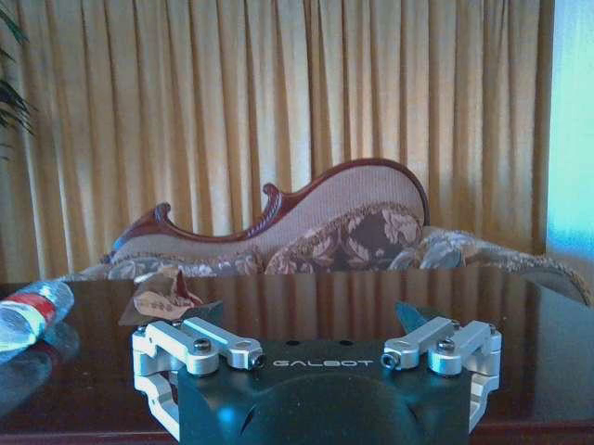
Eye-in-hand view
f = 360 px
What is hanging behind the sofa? Long yellowish curtains hang behind the sofa.
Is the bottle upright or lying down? The bottle is lying on its side.
Estimate the true distance between the point at (251, 16) and the bottle at pixel (32, 307). Measure in metres. about 2.34 meters
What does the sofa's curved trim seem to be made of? Dark polished wood
Seen from the camera, which is farther off, the point at (299, 73) or the bottle at pixel (32, 307)? the point at (299, 73)
